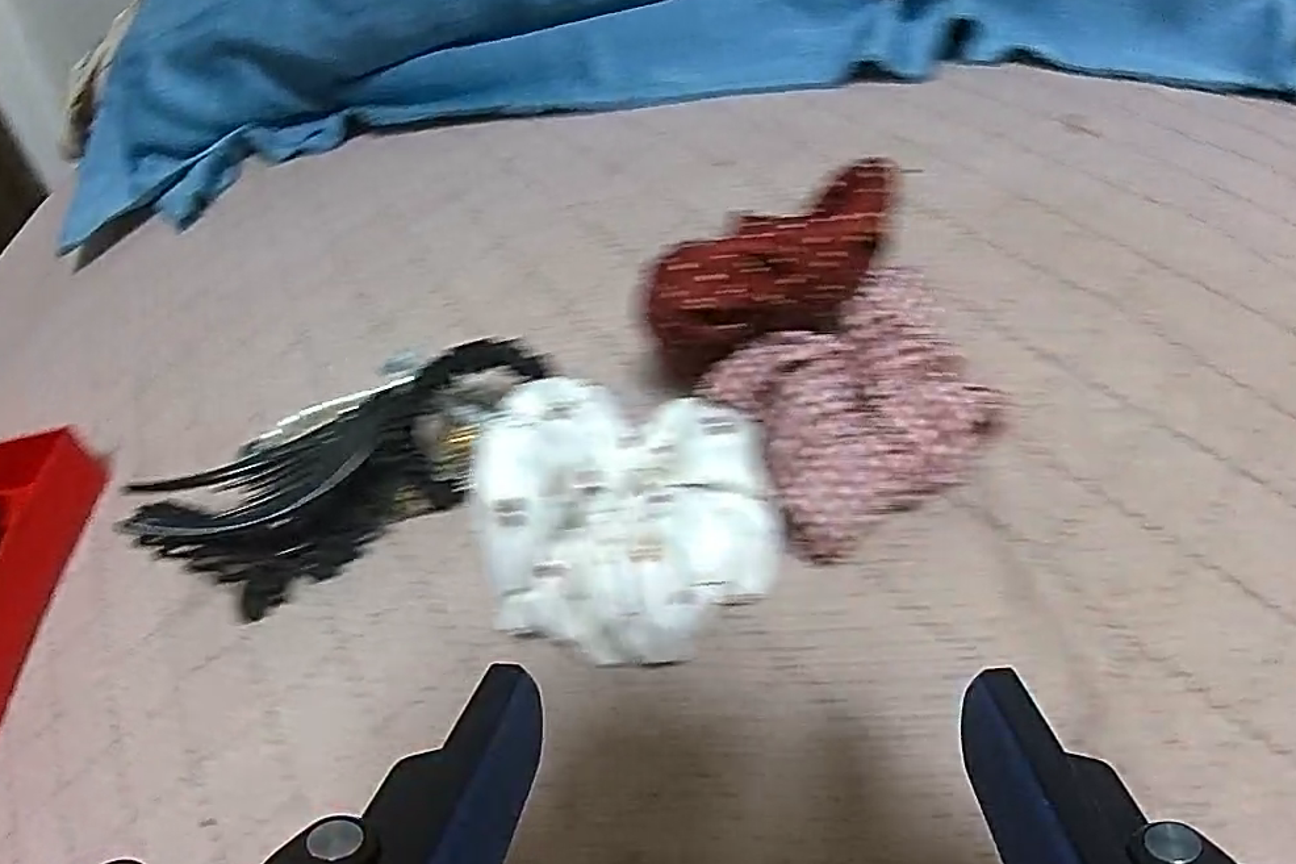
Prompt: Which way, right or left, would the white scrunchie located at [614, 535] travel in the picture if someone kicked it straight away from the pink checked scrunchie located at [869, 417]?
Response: Left

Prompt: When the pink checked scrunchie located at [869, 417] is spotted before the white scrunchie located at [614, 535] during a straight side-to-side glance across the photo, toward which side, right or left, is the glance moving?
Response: Left

